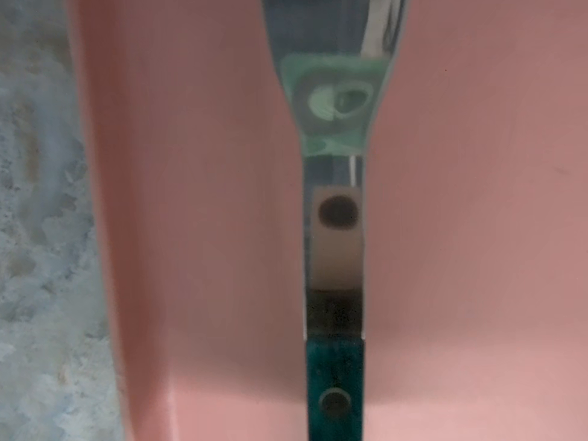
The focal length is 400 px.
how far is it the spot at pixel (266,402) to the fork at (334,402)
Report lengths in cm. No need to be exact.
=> Roughly 5 cm.
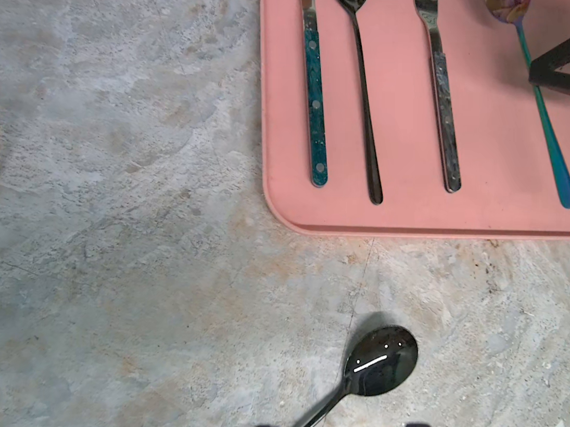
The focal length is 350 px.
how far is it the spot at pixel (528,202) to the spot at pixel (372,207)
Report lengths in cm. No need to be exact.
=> Roughly 15 cm.
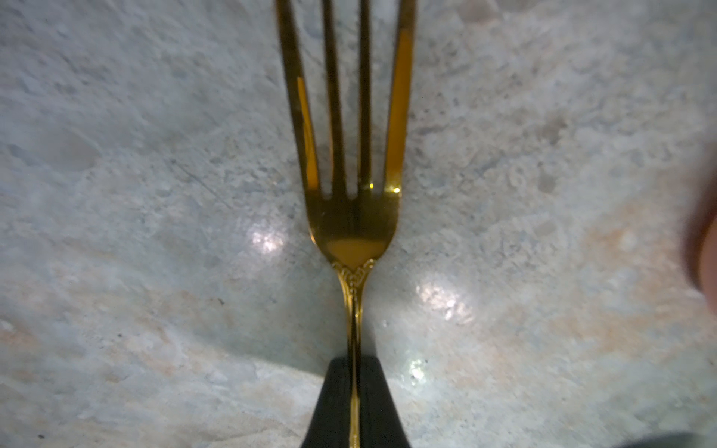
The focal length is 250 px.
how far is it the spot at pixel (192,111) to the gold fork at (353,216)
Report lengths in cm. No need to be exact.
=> Roughly 5 cm.
